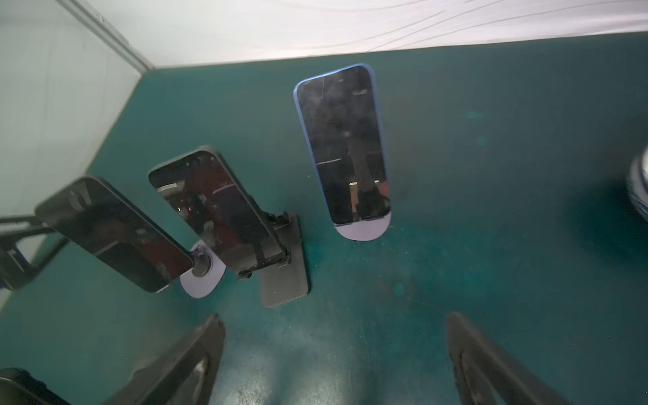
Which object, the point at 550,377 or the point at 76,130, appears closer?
the point at 550,377

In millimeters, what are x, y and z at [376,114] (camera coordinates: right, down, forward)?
(40, -69, 206)

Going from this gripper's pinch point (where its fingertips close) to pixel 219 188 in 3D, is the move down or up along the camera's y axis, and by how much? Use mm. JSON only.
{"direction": "up", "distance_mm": 58}

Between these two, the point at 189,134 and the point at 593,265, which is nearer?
the point at 593,265

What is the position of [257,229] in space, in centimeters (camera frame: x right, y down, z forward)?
(-8.1, 3.3, 24.3)

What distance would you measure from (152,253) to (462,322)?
332 mm

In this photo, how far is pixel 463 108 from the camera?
1.122ft

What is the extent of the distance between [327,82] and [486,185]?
0.24 metres

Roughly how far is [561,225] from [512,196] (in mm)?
54

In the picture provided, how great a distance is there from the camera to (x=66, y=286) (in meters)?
0.42

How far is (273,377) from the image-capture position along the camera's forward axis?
27.6 centimetres

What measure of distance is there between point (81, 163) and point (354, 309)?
712 millimetres

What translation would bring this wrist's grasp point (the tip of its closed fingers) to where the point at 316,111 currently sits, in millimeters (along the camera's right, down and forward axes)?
(-14, -122, 113)

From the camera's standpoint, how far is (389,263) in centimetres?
28.9

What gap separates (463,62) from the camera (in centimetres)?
37.1

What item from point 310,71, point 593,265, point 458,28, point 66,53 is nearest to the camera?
point 593,265

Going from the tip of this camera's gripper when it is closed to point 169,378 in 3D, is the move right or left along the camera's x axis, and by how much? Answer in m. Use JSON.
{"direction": "left", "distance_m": 0.049}

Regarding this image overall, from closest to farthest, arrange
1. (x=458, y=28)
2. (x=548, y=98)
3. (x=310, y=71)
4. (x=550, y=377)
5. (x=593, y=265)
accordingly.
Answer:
(x=550, y=377), (x=593, y=265), (x=548, y=98), (x=458, y=28), (x=310, y=71)

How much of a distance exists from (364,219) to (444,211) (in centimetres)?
11.2

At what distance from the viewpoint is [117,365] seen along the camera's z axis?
0.33 meters

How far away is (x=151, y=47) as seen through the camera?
58.4cm

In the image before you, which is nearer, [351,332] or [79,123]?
[351,332]

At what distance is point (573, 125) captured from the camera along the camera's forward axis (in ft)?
0.96

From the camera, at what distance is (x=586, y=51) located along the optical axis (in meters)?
0.32

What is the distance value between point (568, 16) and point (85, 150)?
97.4 centimetres

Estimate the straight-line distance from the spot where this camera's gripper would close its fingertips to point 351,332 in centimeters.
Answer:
20.6

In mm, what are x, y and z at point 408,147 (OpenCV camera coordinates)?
(113, -68, 341)
